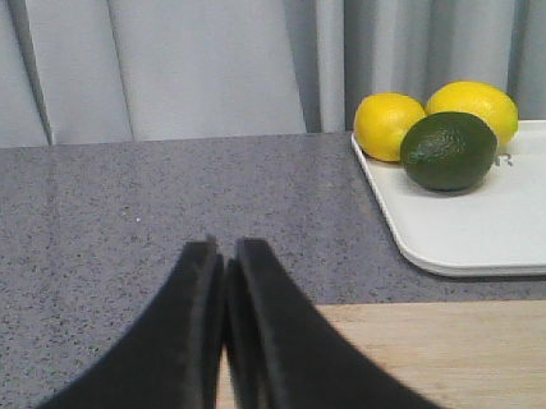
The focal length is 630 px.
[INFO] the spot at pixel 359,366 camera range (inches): 3.1
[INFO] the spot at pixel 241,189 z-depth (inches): 22.4
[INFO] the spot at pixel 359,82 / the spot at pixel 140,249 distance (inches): 13.4
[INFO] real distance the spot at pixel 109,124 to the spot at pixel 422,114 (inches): 12.8
